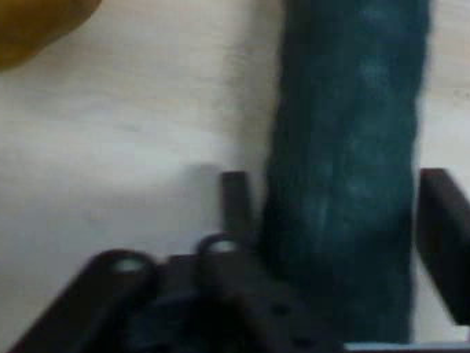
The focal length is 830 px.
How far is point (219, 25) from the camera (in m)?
0.207
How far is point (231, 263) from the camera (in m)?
0.141
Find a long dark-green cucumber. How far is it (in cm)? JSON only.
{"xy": [367, 67], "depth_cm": 17.1}
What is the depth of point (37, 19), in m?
0.180
